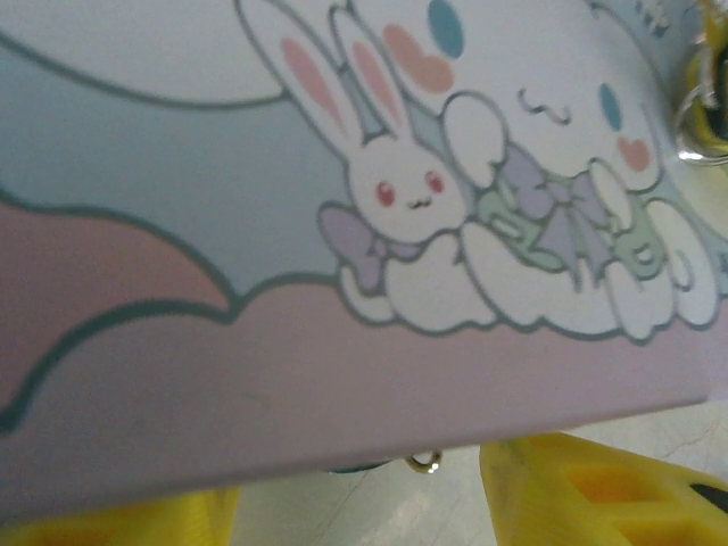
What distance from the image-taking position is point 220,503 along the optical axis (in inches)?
3.07

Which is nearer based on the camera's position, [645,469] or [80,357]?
[80,357]

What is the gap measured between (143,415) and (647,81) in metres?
0.093

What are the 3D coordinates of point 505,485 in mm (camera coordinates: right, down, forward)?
(26, 37, 78)

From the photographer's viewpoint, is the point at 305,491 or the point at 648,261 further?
the point at 305,491

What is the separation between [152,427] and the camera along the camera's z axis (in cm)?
3.2

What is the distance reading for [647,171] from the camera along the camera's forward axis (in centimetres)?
7.0

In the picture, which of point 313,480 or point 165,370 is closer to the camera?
point 165,370

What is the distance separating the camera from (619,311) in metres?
0.056

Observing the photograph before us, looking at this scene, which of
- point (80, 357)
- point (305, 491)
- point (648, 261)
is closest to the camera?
point (80, 357)

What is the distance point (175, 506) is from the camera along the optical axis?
0.061m

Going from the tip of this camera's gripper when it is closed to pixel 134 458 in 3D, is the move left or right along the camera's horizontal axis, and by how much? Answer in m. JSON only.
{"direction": "left", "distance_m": 0.017}

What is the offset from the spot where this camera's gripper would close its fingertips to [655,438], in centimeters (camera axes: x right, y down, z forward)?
(12.4, 3.3, 9.2)

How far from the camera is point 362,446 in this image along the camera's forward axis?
0.117 feet

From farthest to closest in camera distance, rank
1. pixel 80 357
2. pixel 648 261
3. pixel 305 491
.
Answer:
1. pixel 305 491
2. pixel 648 261
3. pixel 80 357

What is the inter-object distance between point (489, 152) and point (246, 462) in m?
0.040

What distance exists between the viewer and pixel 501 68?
55mm

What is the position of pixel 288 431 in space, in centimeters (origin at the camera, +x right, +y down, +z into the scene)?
(-0.5, 1.2, 3.4)

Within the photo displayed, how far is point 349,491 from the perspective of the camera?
0.361 feet

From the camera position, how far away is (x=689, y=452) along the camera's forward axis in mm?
196

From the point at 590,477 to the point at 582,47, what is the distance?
6.7 cm

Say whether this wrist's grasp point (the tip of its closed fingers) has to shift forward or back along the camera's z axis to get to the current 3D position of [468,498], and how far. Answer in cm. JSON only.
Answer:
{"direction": "forward", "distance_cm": 3.5}

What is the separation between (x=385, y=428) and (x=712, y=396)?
55mm

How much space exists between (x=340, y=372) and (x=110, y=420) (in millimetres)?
17

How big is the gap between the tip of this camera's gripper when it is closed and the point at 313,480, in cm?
2.3

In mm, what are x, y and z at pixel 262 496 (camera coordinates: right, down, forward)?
(-21, 50, 99)

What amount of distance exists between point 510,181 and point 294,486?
8.6 cm
